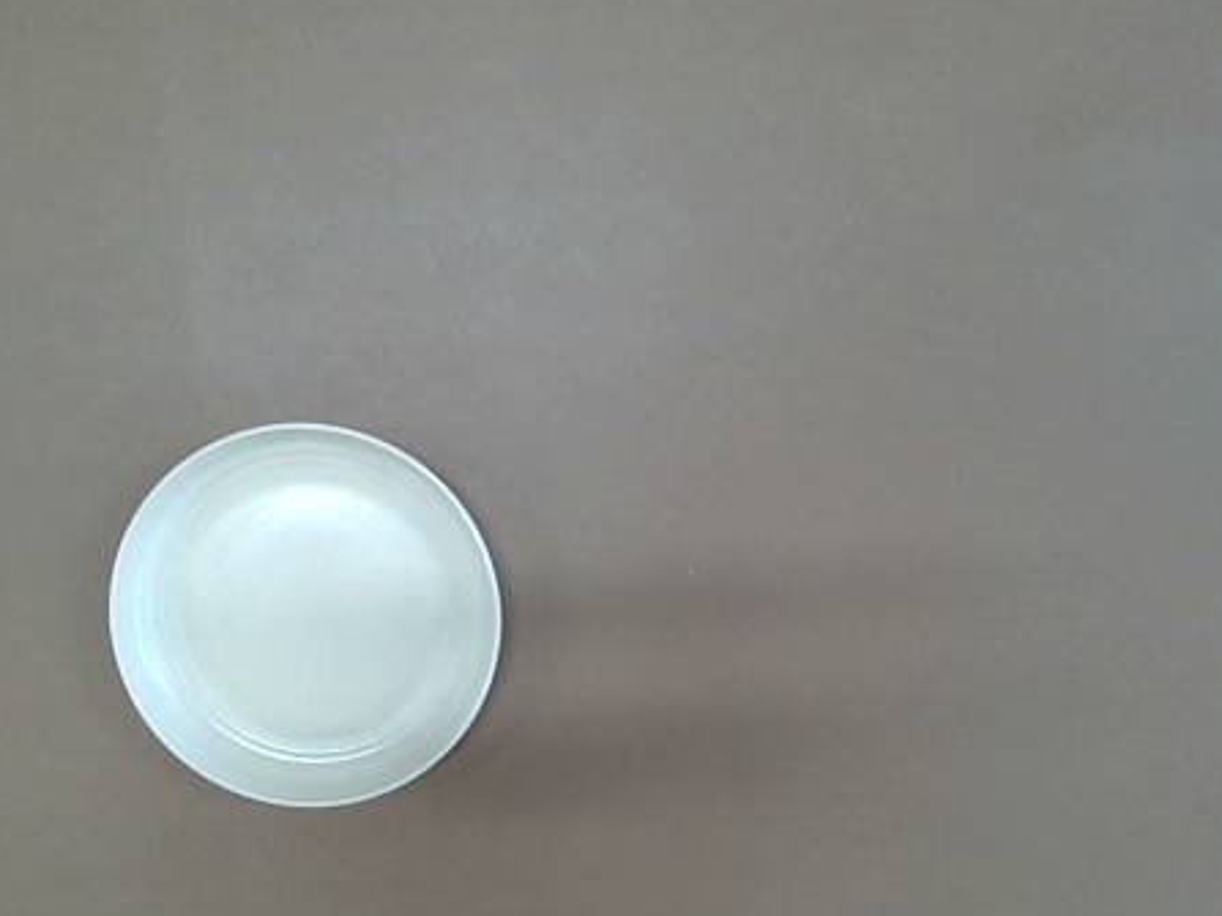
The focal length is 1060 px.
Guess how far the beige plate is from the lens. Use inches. 21.8
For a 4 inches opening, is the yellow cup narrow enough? no yellow cup in view
